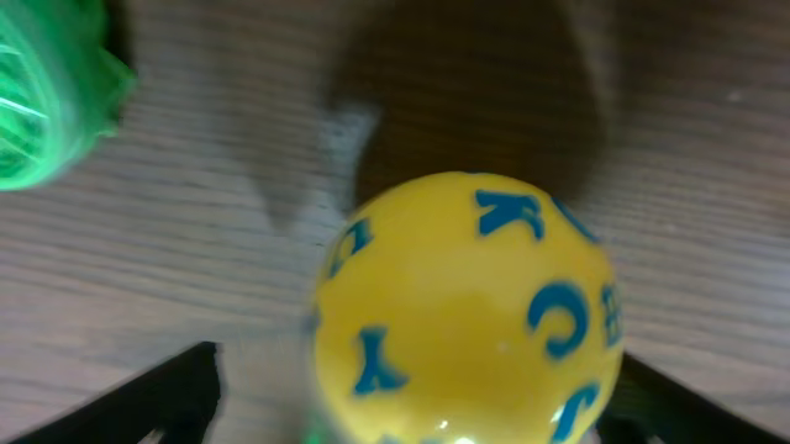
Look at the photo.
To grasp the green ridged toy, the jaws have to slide left.
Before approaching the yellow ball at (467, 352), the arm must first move 1.2 cm to the right and 2.6 cm up.
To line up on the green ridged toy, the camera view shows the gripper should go up.
